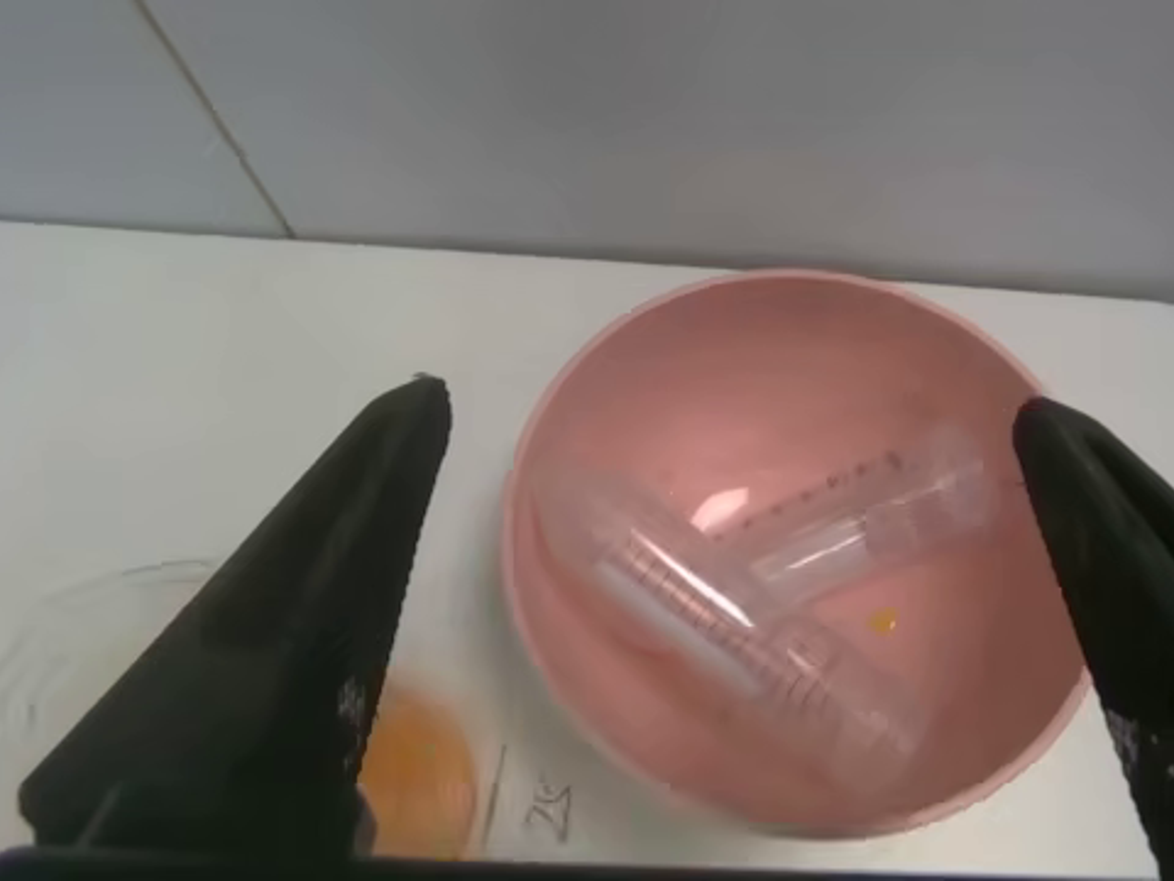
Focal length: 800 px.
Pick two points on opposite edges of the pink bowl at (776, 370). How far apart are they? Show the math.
Real size ≈ 14.8 cm
Opposite edges: (736, 274), (828, 835)
Size in the image = √((828 − 736)² + (835 − 274)²) = 568 px
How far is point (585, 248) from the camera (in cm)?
32.8
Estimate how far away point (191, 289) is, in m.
0.328
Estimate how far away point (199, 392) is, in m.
0.305
